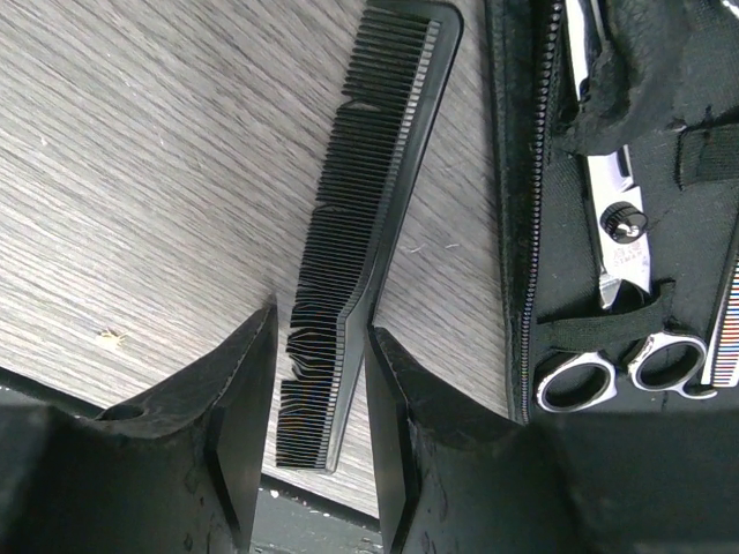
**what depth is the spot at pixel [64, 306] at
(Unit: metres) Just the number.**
0.137

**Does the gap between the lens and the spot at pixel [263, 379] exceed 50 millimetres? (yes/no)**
Yes

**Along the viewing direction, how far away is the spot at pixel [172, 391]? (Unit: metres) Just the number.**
0.089

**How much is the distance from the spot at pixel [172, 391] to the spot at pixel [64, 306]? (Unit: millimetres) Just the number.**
72

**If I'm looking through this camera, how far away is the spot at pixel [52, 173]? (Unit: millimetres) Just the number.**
112

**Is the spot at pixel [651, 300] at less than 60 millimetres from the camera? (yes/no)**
No

